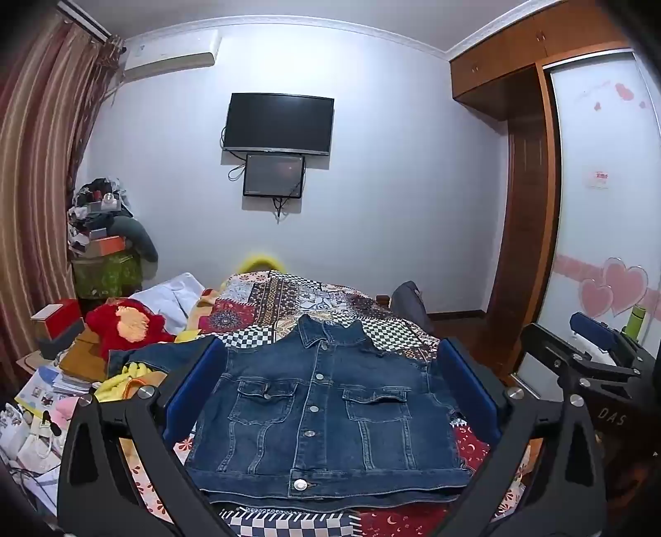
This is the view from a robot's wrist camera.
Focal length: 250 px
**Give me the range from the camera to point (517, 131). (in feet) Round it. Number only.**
5

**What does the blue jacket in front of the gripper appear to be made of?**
Denim fabric

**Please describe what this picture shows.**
The picture shows a cluttered room in which a garment is laid out on patterned fabric between two black gripper arms with blue pads, with dark screens mounted on the white wall behind.

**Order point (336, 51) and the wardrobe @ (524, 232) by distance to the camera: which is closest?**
point (336, 51)

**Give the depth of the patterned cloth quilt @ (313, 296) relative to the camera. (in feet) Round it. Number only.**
3

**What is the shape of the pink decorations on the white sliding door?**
The pink decorations are heart-shaped.

